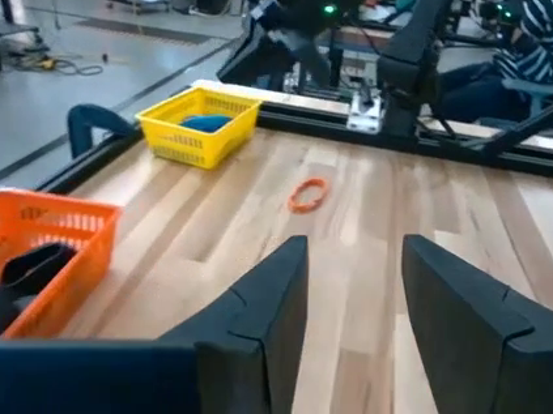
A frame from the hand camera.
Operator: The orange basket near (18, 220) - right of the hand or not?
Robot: no
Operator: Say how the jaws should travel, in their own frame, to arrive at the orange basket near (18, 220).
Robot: 27.6 centimeters to the left, 10.1 centimeters down, 23.6 centimeters forward
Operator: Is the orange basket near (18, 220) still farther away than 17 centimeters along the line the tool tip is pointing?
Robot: yes
